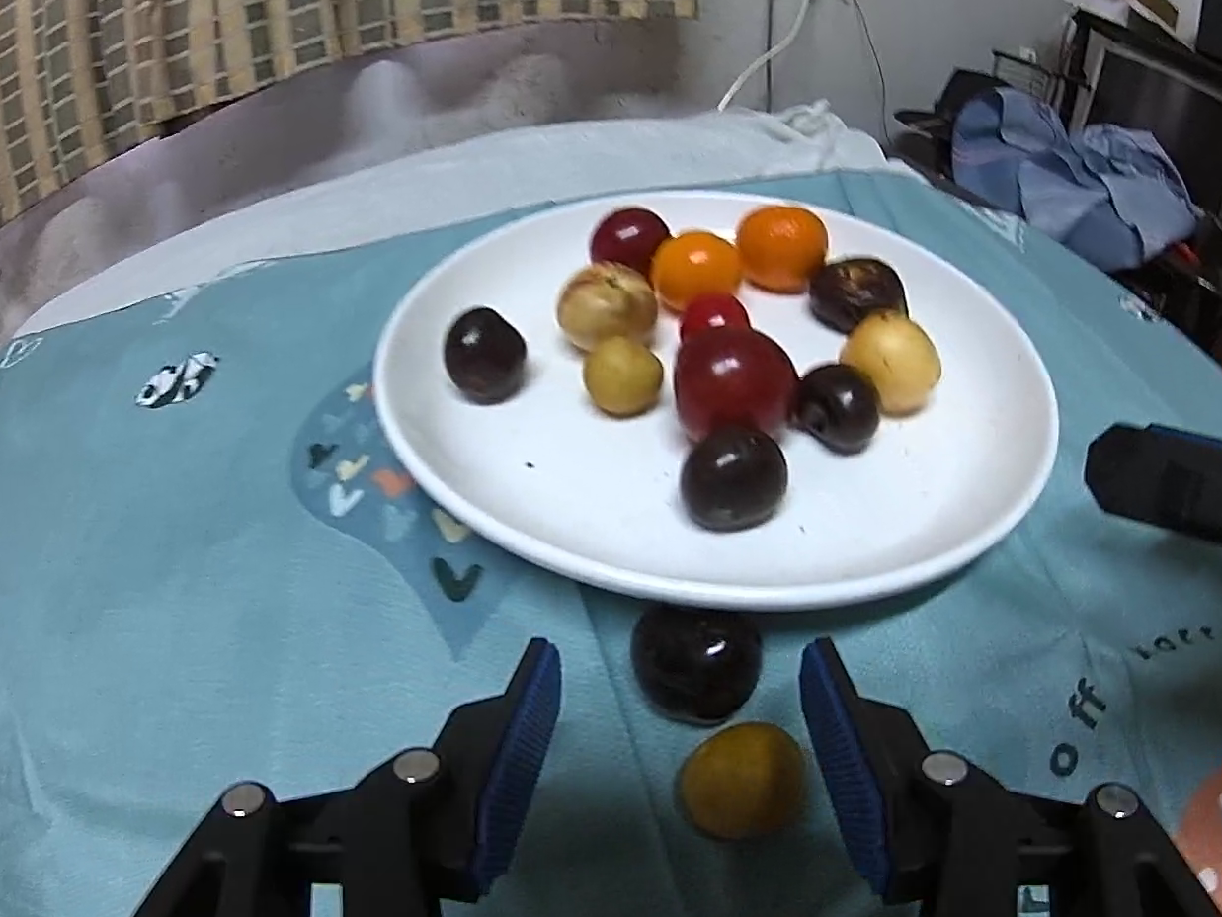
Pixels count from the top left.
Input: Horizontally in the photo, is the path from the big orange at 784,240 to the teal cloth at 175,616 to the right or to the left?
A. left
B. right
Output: A
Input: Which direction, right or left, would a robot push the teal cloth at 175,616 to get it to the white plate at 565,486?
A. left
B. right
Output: B
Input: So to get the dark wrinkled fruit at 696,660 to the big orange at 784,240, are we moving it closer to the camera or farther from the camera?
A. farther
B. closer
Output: A
